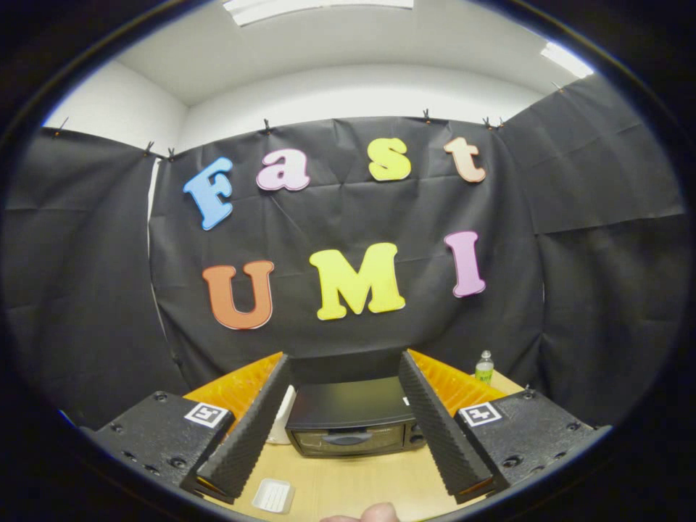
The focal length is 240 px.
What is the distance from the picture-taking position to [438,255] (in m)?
0.952

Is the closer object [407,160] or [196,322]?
[196,322]

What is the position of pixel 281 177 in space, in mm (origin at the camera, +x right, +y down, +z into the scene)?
(-291, -426, 964)

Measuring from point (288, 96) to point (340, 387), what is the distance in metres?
1.670

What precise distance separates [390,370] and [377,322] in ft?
0.795

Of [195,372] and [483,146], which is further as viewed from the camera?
[483,146]

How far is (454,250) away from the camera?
94.8cm

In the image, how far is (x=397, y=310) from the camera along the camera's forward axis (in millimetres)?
909

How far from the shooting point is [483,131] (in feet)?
3.455

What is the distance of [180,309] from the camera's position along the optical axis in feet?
2.687

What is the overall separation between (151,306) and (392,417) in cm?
103.4

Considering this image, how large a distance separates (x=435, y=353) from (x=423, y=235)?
577 millimetres

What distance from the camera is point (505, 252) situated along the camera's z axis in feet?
3.153

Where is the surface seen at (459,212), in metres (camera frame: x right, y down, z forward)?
(0.507, -0.257, 0.986)

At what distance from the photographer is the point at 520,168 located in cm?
96.6

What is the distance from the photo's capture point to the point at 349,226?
0.948 metres

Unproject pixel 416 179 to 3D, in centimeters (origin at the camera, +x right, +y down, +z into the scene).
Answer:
(31.1, -42.9, 99.8)

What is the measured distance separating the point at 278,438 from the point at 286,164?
1.172m

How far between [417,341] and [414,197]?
697 millimetres

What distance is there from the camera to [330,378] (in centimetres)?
83.4
